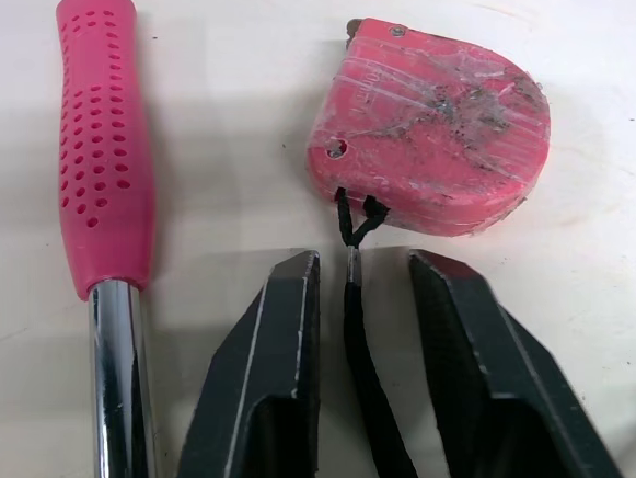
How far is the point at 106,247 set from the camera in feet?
0.301

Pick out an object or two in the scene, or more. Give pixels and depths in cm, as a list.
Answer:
- red tape measure (437, 141): 10.1 cm
- pink-handled hammer (101, 141): 10.3 cm

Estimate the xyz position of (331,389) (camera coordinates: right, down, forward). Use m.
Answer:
(0.002, 0.030, 0.087)

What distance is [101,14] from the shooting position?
0.413 ft

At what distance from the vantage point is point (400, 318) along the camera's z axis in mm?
98

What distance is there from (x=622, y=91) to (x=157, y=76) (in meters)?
0.139

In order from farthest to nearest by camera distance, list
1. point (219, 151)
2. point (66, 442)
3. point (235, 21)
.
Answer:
point (235, 21) > point (219, 151) > point (66, 442)

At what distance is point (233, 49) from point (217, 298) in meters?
0.079

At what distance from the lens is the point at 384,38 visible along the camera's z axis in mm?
116

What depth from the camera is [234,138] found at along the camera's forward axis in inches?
4.55

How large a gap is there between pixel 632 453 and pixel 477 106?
0.082 metres

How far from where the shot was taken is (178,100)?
0.120m

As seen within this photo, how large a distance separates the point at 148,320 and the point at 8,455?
34 mm

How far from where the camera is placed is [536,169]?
0.098 meters

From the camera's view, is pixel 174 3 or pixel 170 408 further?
pixel 174 3

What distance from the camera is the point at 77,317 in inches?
3.67

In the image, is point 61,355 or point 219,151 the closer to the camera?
point 61,355

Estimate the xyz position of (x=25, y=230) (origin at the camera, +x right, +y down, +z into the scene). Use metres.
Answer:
(-0.069, -0.002, 0.102)
